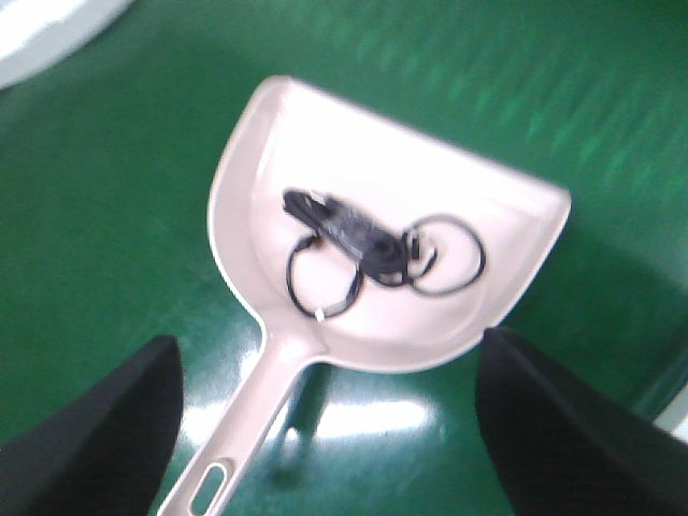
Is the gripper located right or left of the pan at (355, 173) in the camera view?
left
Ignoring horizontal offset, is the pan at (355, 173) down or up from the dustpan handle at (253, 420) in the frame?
up
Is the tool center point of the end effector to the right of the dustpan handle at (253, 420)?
Yes.
